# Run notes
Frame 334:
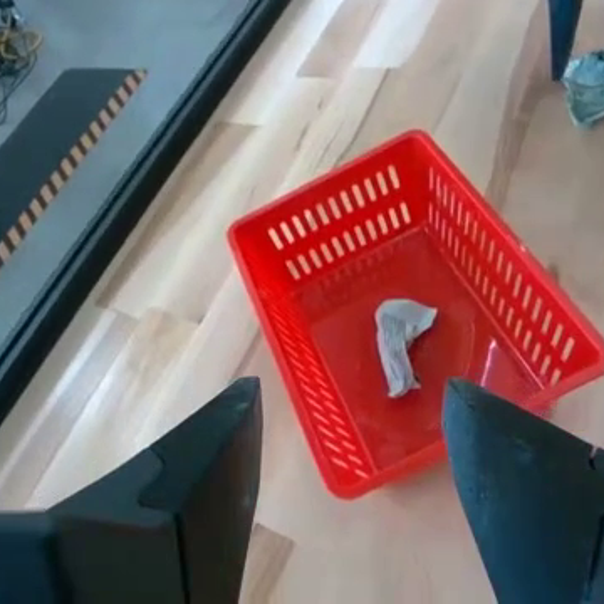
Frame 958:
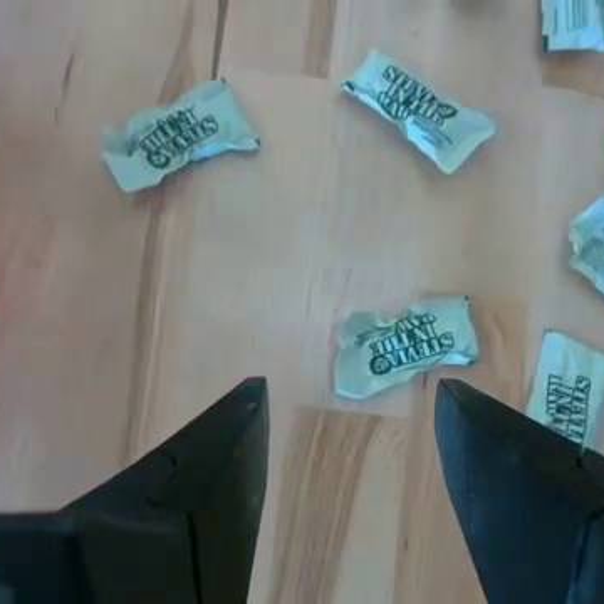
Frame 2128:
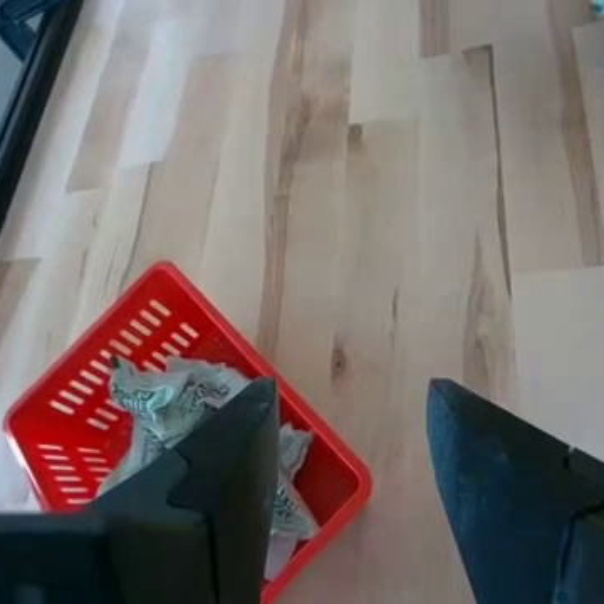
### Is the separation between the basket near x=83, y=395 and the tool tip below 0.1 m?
No.

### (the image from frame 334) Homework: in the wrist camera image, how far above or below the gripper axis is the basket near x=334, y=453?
Nudge it 0.073 m down.

